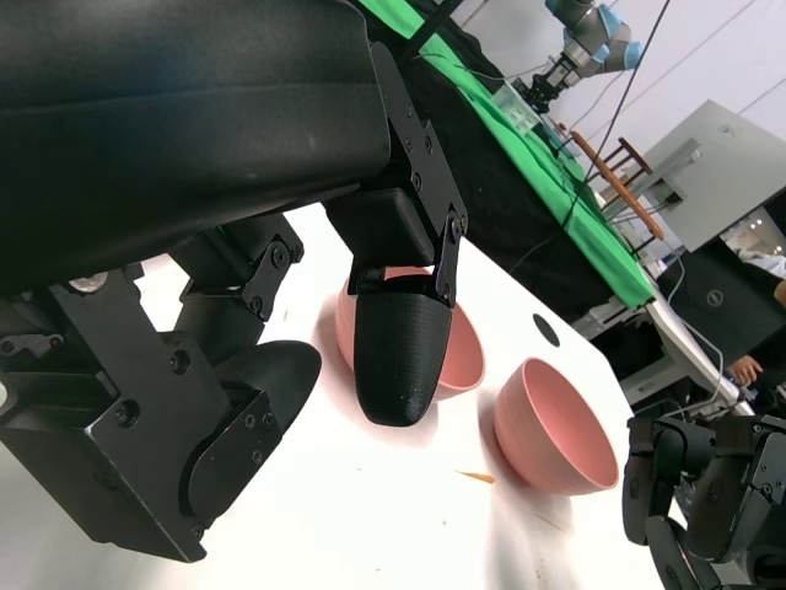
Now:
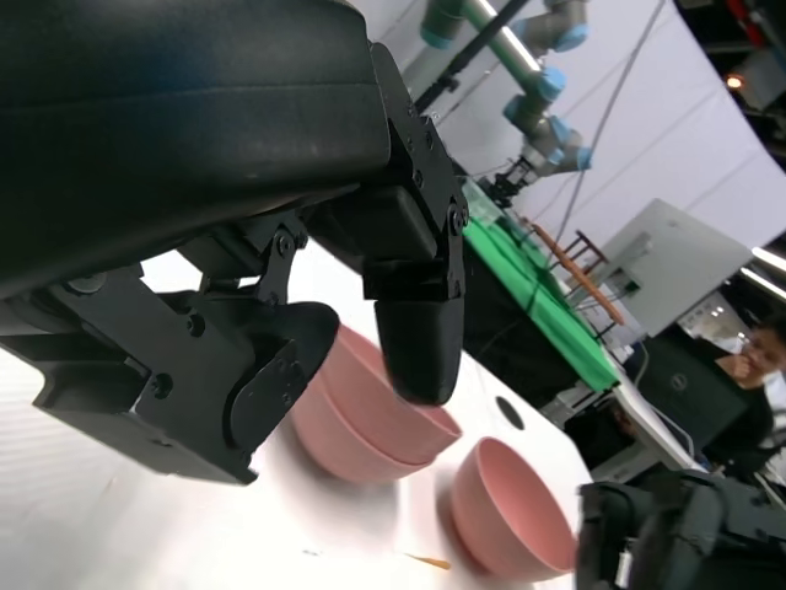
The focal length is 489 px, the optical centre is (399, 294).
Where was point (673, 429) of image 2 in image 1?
[705, 346]
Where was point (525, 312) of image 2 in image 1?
[561, 227]
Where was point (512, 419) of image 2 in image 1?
[548, 336]
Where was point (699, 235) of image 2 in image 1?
[754, 142]
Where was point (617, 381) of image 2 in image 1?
[652, 298]
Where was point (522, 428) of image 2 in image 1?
[558, 345]
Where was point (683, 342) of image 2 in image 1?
[724, 257]
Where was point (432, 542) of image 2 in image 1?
[477, 456]
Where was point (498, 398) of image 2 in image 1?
[534, 316]
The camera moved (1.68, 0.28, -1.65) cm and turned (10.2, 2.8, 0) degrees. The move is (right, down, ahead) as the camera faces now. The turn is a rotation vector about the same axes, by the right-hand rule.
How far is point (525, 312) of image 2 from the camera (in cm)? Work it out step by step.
Match in image 1: (561, 227)
Lens distortion: small
Corrected for the turn = (561, 227) rotated by (-10.2, -2.8, 0) degrees = (534, 315)
Disparity in x = 534 - 525 = 9 px, too small to triangulate
Depth by eye: about 110.2 cm
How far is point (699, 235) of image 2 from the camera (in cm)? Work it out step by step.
Match in image 1: (754, 142)
Lens distortion: small
Corrected for the turn = (754, 142) rotated by (-10.2, -2.8, 0) degrees = (707, 237)
Disparity in x = 707 - 699 = 8 px, too small to triangulate
Depth by eye: about 156.0 cm
